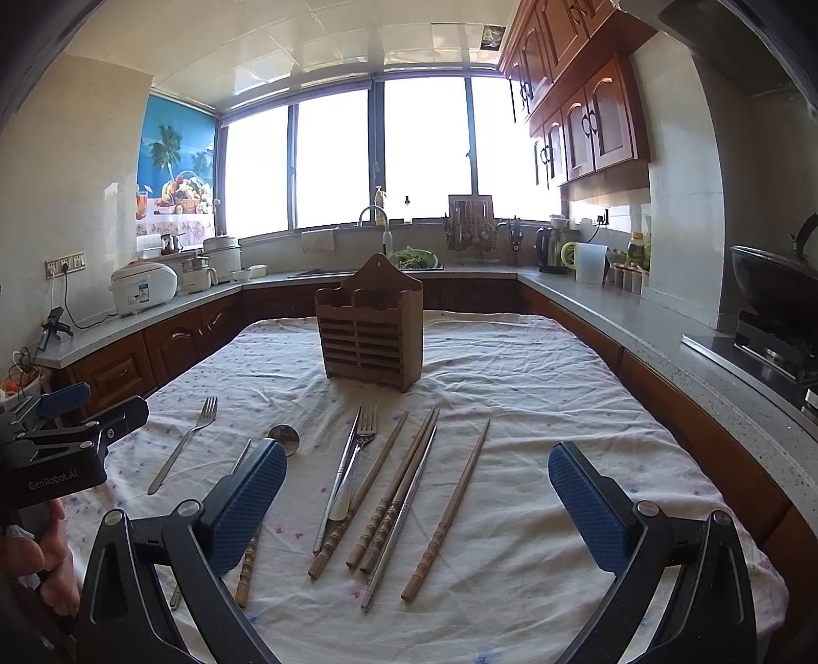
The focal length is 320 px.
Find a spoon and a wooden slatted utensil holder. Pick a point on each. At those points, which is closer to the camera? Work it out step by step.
Spoon: at (285, 434), depth ≈ 30.7 cm
Wooden slatted utensil holder: at (370, 321), depth ≈ 42.2 cm
Comparison: 30.7 < 42.2
Answer: spoon
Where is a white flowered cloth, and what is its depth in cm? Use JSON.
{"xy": [515, 582], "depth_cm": 15.8}
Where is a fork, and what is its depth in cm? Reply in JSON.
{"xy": [208, 413], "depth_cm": 36.4}
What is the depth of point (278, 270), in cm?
201.3
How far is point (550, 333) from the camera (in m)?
0.638
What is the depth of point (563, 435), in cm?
31.3
